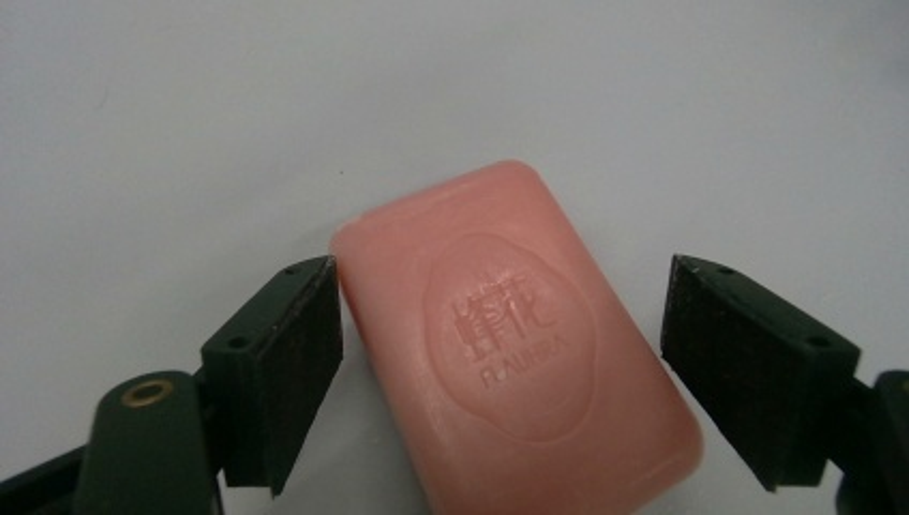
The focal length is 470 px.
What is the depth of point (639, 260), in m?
0.13
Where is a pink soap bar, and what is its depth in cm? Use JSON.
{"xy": [547, 423], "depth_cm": 8.6}
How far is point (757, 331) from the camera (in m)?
0.07
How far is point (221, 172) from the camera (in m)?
0.14
